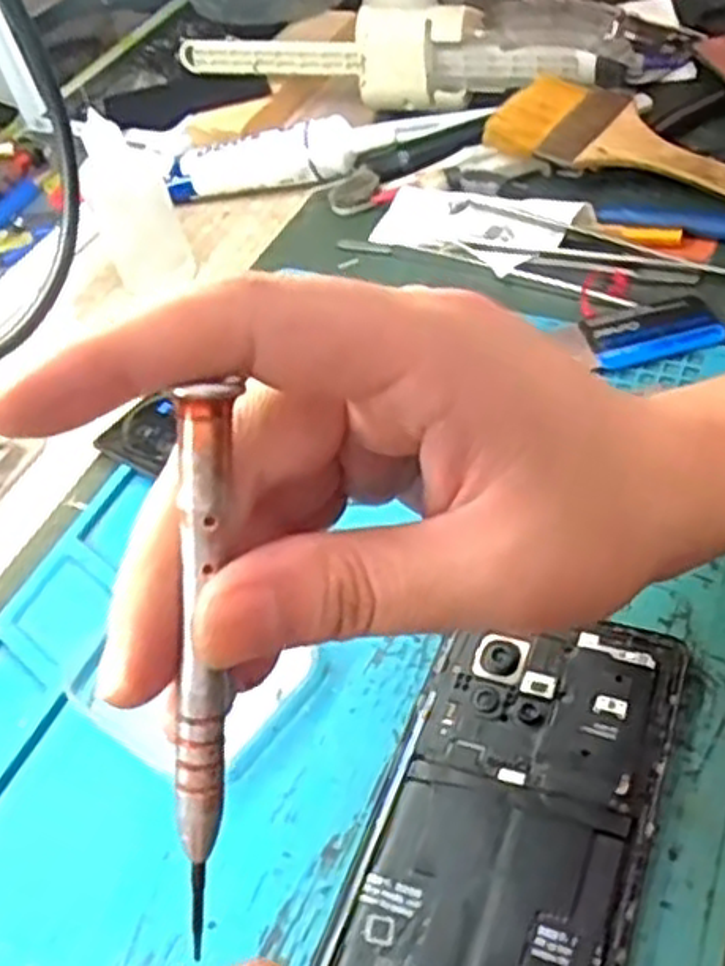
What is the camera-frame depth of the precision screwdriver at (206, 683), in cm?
17.2
